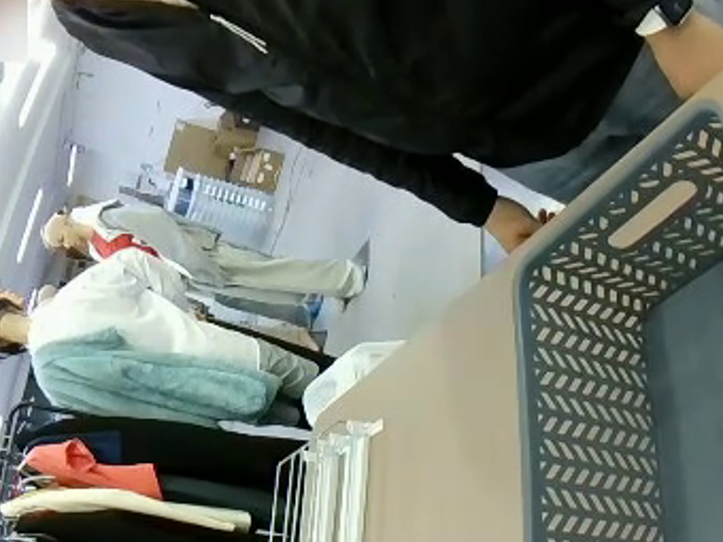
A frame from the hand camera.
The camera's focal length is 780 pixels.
From this vantage point, how far off is the point at <241, 1>? Round it. Answer: 25 inches
From this vantage point, how far off is the point at <398, 15>? Round it. Answer: 25 inches
From this vantage point, how far off is the point at <615, 66>? Round it. Answer: 28 inches
From this vantage point, how far off is the point at <339, 3>? Round it. Answer: 25 inches
